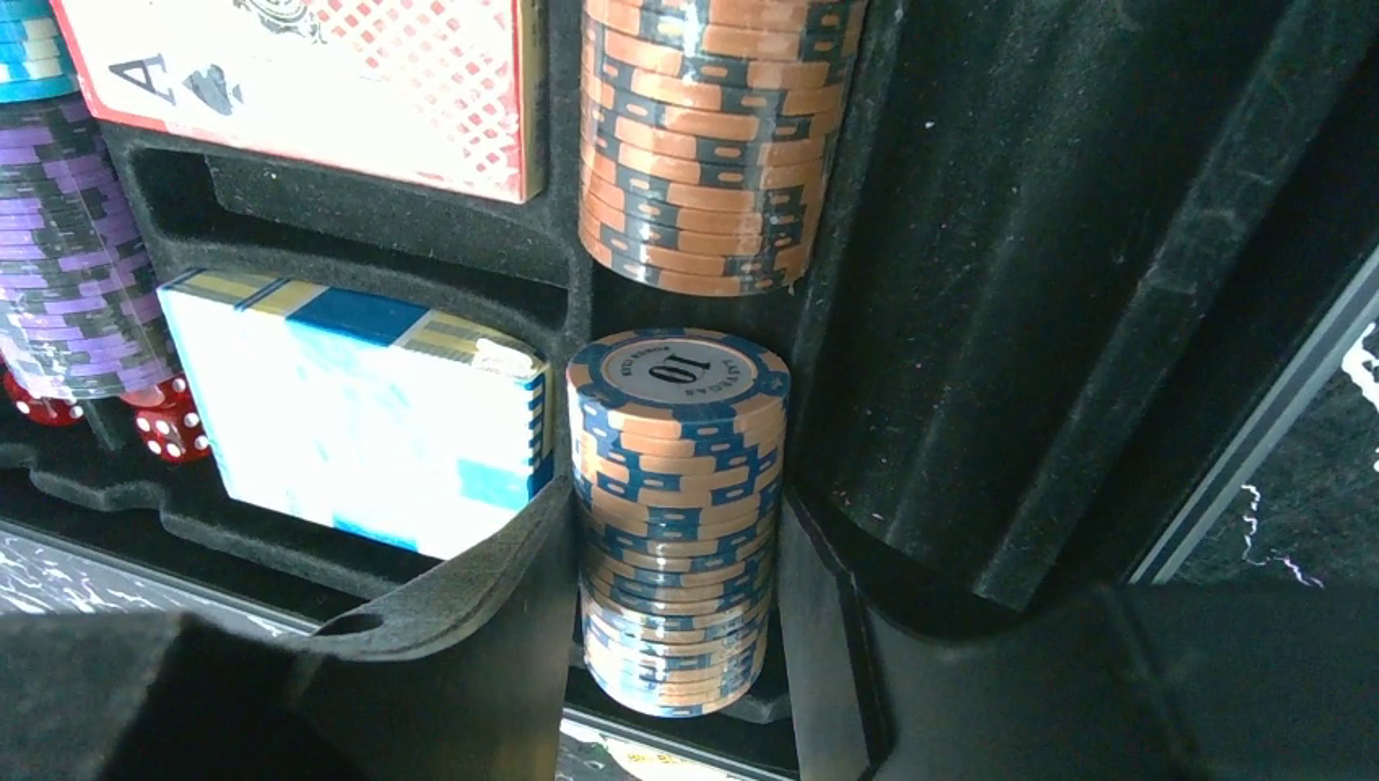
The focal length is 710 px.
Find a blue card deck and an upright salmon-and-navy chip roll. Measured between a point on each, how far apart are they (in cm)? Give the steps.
Blue card deck: pixel (358, 415), depth ≈ 16.2 cm
Upright salmon-and-navy chip roll: pixel (675, 506), depth ≈ 12.0 cm
Difference in the image plane ≈ 7.5 cm
Depth difference = 16.2 - 12.0 = 4.2 cm
Distance = √(difference in the image plane² + depth difference²) = √(7.5² + 4.2²) = 8.6 cm
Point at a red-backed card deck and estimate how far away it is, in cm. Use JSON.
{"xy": [326, 83], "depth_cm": 11.8}
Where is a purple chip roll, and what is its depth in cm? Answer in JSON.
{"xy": [72, 244], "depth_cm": 14.9}
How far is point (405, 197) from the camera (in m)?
0.15
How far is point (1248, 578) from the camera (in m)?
0.16
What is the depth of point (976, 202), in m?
0.12
